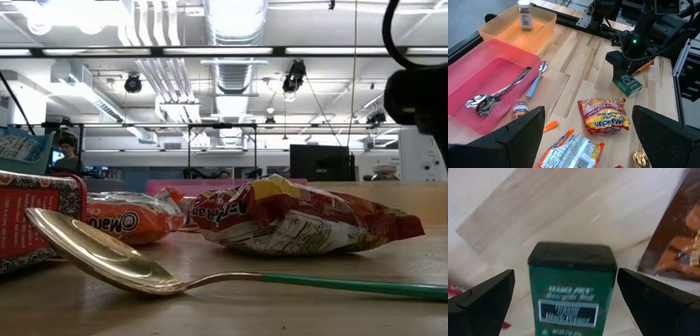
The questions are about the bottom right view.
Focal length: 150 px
- Determine the vertical component, in the gripper camera image, of the green tin near (571, 286)'s offset from the gripper's pointing line. In metres, please.
- down by 0.002 m
